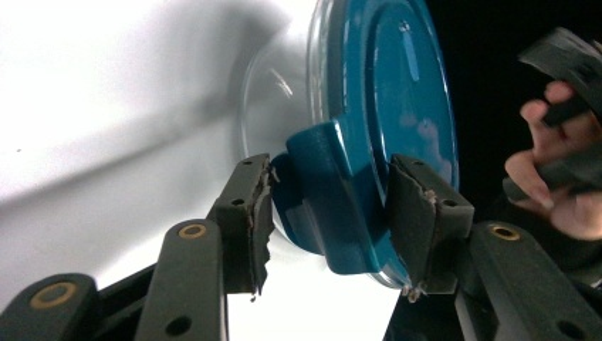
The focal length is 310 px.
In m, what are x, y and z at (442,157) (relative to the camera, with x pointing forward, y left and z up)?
(0.176, -0.081, 0.008)

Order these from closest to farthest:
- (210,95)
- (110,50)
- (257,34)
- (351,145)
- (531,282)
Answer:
(531,282) < (351,145) < (110,50) < (210,95) < (257,34)

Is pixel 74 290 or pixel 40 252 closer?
pixel 74 290

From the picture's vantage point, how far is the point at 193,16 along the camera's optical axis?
0.15 m

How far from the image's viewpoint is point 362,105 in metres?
0.10

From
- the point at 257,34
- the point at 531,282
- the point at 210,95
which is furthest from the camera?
the point at 257,34

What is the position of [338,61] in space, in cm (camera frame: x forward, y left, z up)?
(9.4, -1.1, 3.3)

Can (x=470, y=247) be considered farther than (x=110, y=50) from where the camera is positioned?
No

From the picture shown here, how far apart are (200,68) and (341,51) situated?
0.08m

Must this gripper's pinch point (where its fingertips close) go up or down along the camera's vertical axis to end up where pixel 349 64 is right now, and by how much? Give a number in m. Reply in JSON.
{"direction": "up", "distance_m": 0.040}

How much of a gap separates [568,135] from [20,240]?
32.3 cm

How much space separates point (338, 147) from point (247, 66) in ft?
0.34

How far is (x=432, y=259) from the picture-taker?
7.2 centimetres

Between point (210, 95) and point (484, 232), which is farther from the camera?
point (210, 95)

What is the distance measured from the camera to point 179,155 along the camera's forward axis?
5.10 inches

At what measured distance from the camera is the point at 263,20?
0.605 ft

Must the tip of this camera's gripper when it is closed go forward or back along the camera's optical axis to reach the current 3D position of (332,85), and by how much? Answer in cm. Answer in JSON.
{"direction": "back", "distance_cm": 1.9}

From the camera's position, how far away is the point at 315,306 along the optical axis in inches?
6.89

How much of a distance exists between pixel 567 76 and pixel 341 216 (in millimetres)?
218

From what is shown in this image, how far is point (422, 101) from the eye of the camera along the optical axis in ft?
0.52

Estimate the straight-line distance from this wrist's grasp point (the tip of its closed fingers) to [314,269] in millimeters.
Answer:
83

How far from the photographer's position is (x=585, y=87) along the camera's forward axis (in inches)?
8.06

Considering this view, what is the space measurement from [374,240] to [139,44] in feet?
0.39

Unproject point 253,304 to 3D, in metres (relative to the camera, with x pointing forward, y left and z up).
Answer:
(0.144, 0.022, -0.063)

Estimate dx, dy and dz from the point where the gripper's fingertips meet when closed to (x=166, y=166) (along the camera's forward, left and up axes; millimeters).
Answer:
(11, 64, 9)

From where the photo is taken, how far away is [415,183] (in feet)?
0.27
